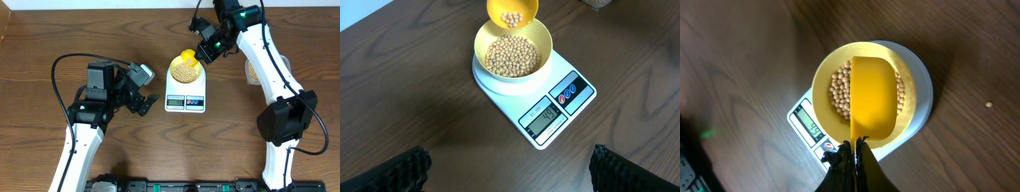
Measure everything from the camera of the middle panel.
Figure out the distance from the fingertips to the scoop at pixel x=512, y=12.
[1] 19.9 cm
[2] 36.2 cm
1
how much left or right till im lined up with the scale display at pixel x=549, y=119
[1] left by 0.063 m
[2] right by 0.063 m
2
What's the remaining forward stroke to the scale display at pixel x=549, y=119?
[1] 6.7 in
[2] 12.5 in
1
